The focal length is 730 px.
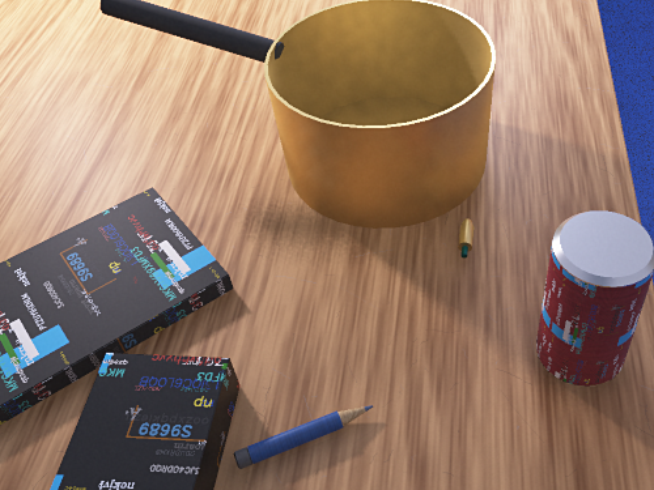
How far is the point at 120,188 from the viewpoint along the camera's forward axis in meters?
0.73

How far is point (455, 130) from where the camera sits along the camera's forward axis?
1.942 ft

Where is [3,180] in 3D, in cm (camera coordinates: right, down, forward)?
(-31.8, -6.3, 75.8)

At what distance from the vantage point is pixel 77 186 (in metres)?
0.74

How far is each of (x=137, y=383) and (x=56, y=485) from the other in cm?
8.1

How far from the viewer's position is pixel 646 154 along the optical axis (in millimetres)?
1725

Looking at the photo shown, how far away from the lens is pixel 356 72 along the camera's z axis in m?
0.76

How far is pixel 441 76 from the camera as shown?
2.410 ft

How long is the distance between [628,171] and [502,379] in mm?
264

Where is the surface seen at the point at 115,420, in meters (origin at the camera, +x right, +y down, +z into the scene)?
(-0.141, 0.118, 0.507)

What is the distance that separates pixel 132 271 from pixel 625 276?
395 mm

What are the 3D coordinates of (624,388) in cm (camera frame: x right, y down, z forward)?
(21.6, 10.5, 51.6)

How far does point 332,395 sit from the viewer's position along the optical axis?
21.39 inches

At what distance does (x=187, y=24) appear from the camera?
679mm

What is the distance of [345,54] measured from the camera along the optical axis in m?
0.74
